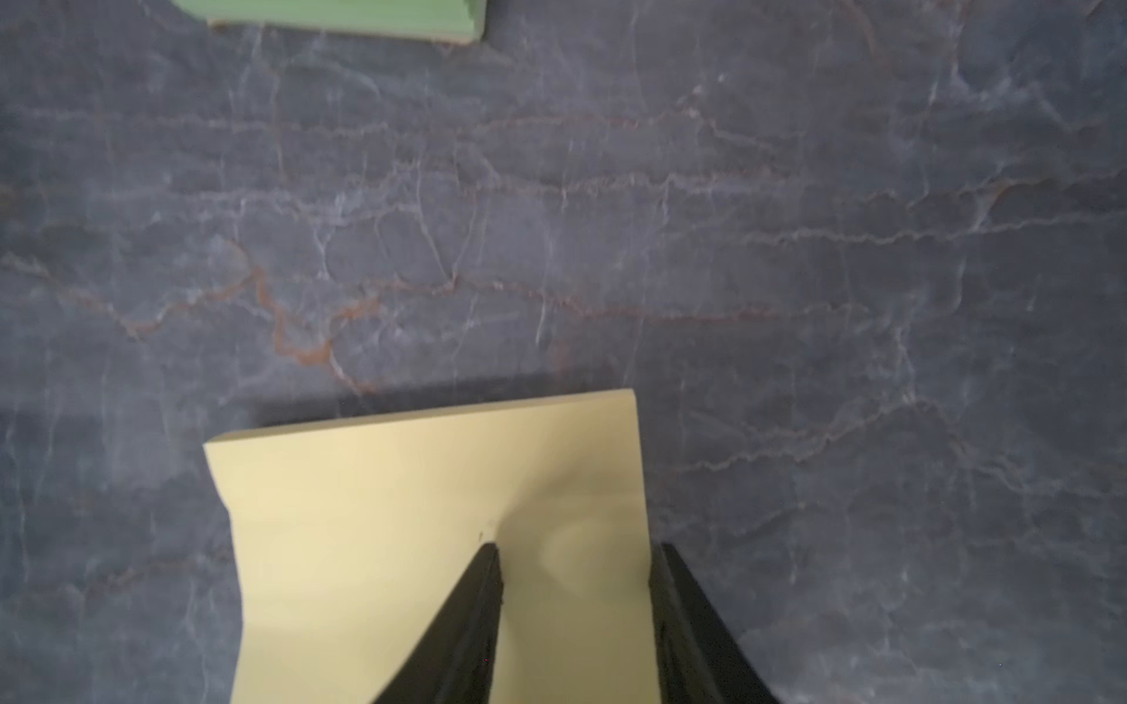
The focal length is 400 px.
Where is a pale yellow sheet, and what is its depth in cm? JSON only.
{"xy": [365, 504], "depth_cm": 9.8}
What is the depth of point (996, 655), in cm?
9.8
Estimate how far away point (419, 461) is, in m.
0.098
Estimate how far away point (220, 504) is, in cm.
10.6
